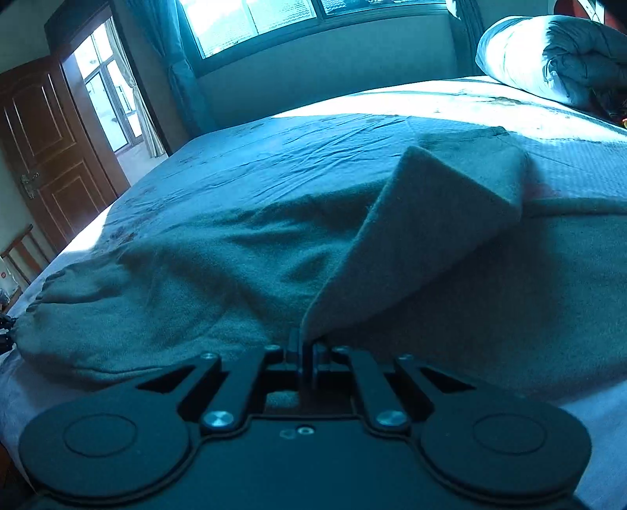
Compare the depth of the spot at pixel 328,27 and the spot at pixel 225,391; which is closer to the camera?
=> spot at pixel 225,391
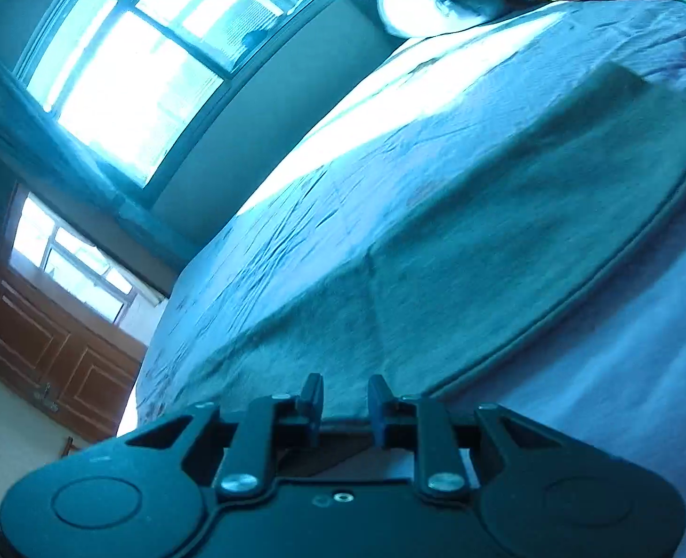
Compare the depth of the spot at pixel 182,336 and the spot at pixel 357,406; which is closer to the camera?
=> spot at pixel 357,406
